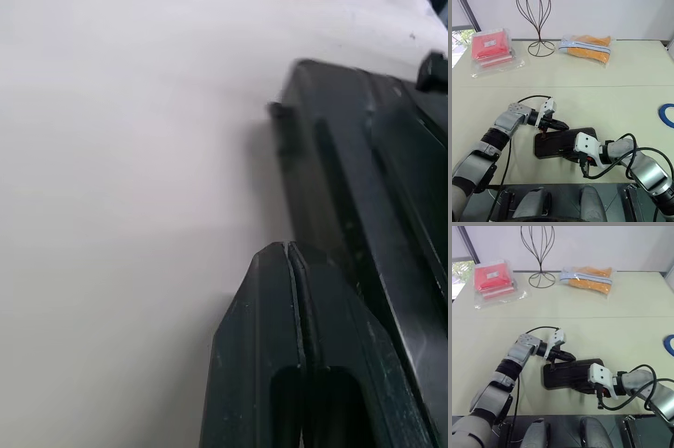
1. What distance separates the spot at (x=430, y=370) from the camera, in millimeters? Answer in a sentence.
In this image, the depth of the spot at (x=430, y=370) is roughly 73 mm.
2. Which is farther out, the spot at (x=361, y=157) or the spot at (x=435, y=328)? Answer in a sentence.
Seen from the camera, of the spot at (x=361, y=157) and the spot at (x=435, y=328) the further one is the spot at (x=361, y=157).
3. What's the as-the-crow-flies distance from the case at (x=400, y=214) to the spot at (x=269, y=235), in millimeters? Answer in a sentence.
A straight line from the case at (x=400, y=214) to the spot at (x=269, y=235) would be 40 mm long.
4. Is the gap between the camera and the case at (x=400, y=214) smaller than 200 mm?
yep
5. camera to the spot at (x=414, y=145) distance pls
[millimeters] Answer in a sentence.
By my estimate, the spot at (x=414, y=145) is 124 mm from the camera.
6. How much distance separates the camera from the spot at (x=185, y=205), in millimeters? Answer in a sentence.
The distance between the lens and the spot at (x=185, y=205) is 113 mm.
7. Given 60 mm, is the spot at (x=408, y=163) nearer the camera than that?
nope
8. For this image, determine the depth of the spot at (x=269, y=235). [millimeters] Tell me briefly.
The spot at (x=269, y=235) is at a depth of 117 mm.
